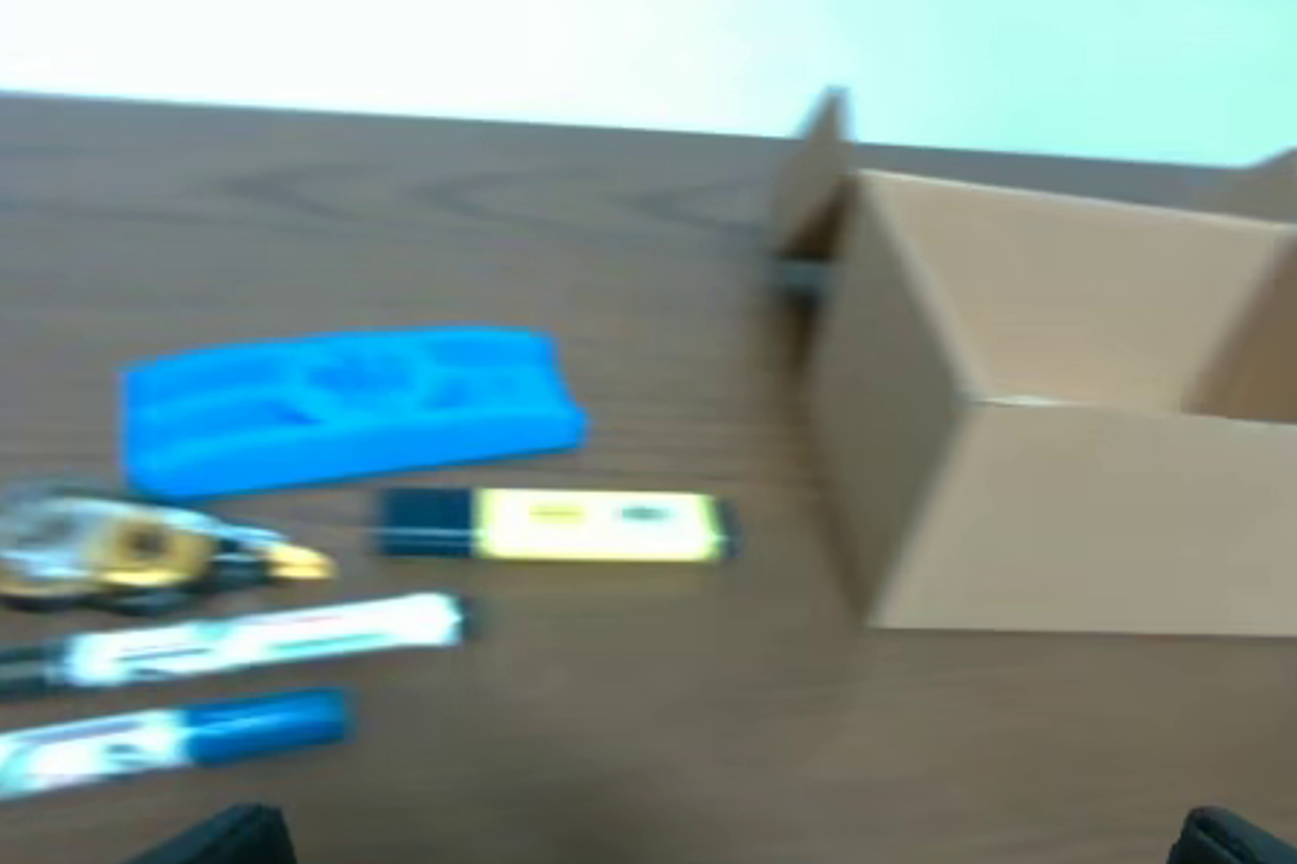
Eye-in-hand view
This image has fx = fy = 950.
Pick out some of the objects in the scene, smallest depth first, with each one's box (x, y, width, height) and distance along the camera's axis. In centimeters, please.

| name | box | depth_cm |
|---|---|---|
| yellow highlighter | [375, 489, 364, 72] | 29.5 |
| blue plastic object | [122, 329, 465, 171] | 31.2 |

